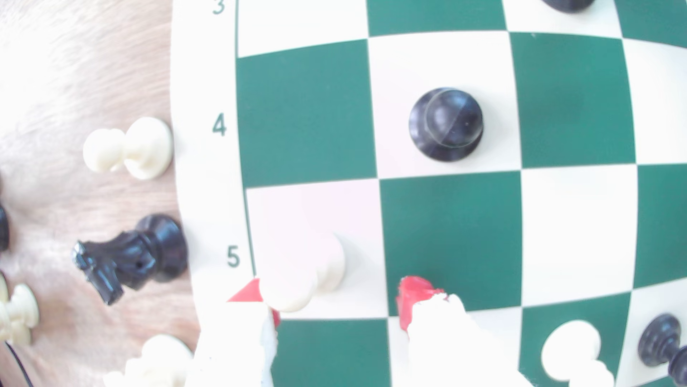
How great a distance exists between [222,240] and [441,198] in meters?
0.062

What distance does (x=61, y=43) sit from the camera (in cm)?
12.3

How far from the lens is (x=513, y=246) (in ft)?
0.356

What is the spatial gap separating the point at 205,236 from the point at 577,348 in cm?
11.0

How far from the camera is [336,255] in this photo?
0.114 m

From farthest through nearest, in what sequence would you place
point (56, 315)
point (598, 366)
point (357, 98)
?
1. point (56, 315)
2. point (357, 98)
3. point (598, 366)

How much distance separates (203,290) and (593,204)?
115 mm

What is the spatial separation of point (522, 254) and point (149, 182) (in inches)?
4.34

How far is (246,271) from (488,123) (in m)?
0.077

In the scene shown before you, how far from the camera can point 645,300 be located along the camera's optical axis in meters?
0.103

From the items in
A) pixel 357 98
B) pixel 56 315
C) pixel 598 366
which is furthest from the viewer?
pixel 56 315

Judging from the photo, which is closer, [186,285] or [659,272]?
[659,272]

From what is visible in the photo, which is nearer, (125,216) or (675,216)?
(675,216)

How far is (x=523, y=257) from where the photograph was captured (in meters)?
0.108

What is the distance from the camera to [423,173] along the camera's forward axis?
0.110 meters

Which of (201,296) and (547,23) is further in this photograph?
(201,296)

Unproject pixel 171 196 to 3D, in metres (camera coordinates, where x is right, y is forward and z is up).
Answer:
(-0.057, 0.122, 0.002)

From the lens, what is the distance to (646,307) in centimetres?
10.3

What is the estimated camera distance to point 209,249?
121 millimetres

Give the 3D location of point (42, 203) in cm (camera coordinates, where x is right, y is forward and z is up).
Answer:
(-13.1, 13.3, 0.0)

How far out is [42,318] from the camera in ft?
0.468

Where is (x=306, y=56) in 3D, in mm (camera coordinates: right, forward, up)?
(-14, 110, 38)

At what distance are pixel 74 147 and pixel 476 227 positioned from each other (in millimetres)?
138
